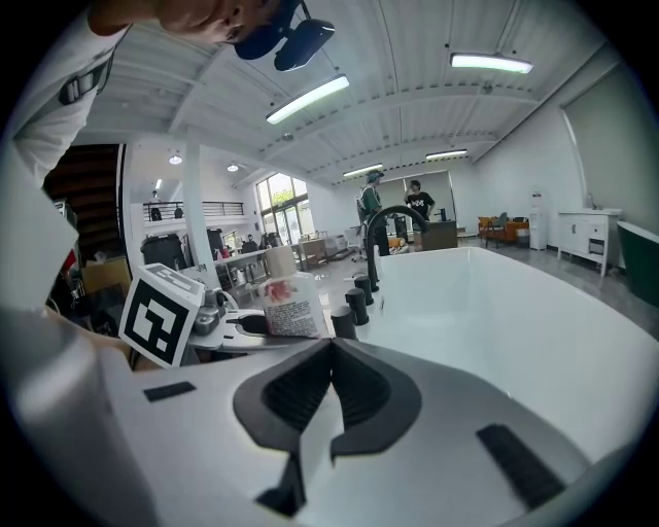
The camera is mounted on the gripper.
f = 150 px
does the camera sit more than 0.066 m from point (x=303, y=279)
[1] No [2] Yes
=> [2] Yes
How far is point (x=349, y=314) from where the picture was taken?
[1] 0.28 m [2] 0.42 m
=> [1] 0.28 m
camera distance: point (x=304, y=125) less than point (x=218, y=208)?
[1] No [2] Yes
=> [2] Yes
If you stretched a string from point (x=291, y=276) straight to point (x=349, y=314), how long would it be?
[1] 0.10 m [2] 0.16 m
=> [2] 0.16 m
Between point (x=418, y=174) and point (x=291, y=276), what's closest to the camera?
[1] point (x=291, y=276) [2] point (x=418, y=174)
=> [1] point (x=291, y=276)
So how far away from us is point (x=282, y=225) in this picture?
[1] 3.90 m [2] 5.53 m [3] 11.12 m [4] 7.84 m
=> [2] 5.53 m
